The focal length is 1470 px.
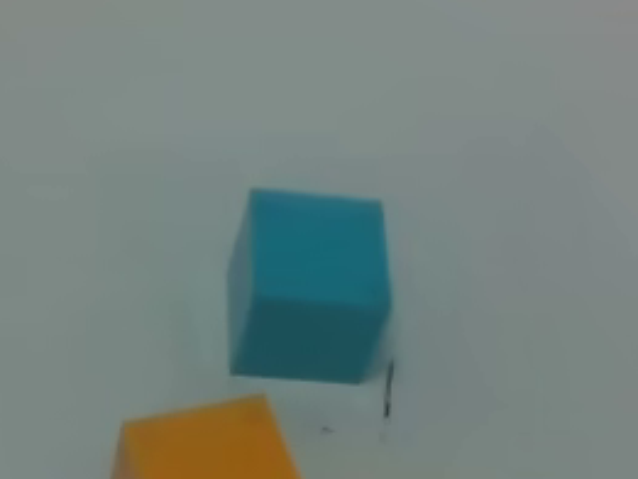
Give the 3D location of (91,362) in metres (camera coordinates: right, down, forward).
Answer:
(-0.067, 0.036, 0.432)

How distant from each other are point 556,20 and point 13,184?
0.760 feet

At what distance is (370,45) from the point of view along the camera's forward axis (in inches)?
22.00

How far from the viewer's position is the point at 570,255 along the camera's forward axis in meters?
0.504

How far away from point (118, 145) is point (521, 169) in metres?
0.141

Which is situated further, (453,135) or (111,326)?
(453,135)

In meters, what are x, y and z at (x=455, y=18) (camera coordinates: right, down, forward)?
(0.051, -0.084, 0.580)

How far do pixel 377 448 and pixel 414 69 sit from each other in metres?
0.174

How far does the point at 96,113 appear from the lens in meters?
0.506

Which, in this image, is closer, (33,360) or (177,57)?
(33,360)

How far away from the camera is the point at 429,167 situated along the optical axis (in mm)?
519

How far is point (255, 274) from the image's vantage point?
0.415 meters

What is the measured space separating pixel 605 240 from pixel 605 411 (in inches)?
2.91

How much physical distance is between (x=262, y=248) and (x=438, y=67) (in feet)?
0.530

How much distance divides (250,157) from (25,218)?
8.3cm

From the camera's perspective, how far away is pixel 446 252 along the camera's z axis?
1.617 feet

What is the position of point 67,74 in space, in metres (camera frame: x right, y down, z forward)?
(-0.088, -0.058, 0.517)

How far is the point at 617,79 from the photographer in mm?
574

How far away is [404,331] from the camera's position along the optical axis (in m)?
0.466

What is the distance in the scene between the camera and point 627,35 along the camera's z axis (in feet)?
1.945

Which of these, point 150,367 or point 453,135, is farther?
point 453,135
